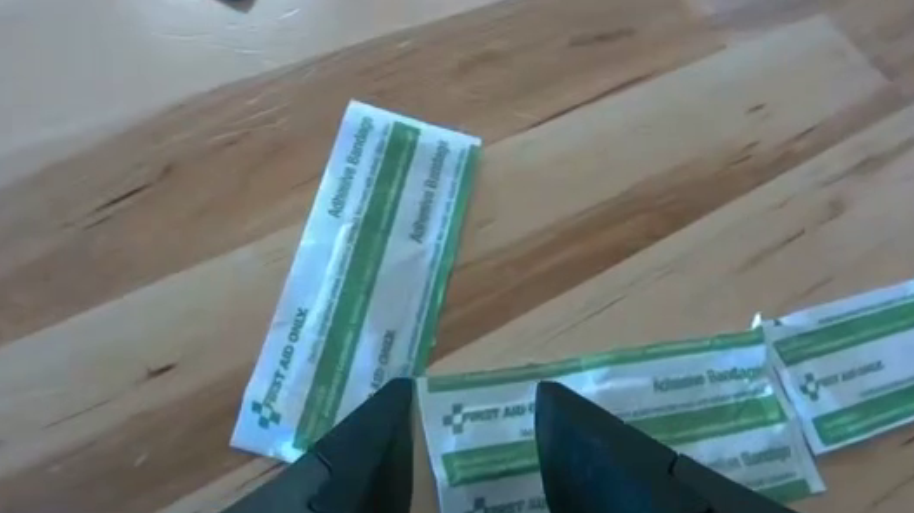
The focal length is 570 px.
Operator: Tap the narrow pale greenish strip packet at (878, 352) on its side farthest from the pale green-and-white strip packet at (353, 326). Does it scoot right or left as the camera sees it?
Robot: Left.
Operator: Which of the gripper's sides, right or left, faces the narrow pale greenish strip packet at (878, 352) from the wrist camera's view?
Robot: Right.
